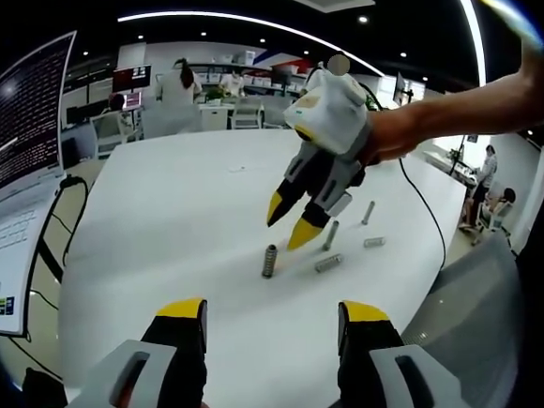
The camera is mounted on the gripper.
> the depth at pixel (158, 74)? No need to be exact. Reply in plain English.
I'd estimate 3864 mm.
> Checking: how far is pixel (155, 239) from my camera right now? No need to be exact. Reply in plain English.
Its depth is about 309 mm.
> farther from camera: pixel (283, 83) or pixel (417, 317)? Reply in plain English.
Pixel (283, 83) is deeper.
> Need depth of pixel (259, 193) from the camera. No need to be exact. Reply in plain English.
It's 492 mm away.
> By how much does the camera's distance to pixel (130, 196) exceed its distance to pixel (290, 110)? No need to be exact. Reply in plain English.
231 mm.
